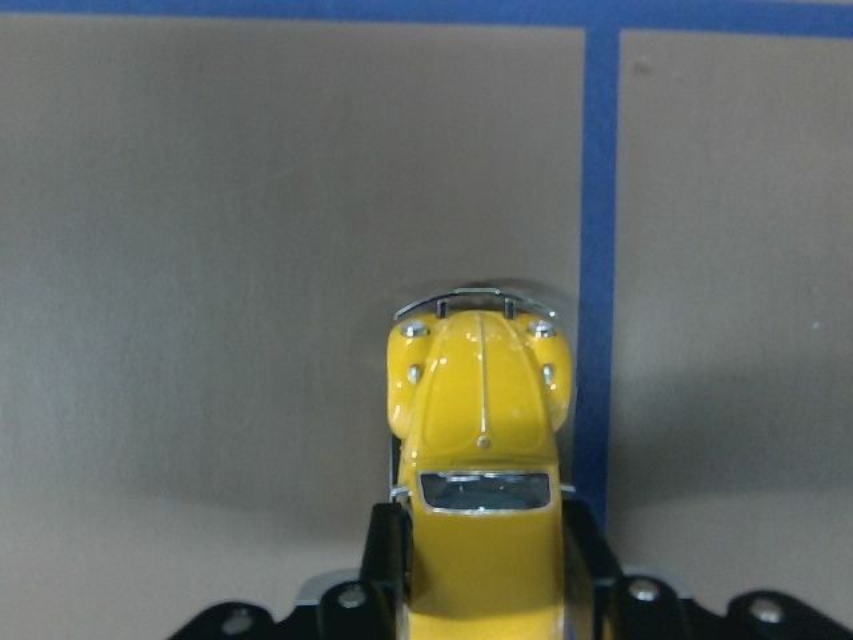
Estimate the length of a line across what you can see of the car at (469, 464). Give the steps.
Real size: about 3.7 cm
Opposite edges: (397, 464), (557, 464)
Size in pixels = 557 - 397 = 160 px
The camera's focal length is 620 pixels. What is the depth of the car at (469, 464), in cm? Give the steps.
Depth = focal length * real size / size in pixels = 620 * 3.7 / 160 = 14.3 cm
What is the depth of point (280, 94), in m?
0.168
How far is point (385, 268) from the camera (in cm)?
17.3
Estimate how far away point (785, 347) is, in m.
0.181
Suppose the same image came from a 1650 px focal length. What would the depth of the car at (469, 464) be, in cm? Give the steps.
Depth = focal length * real size / size in pixels = 1650 * 3.7 / 160 = 38.2 cm
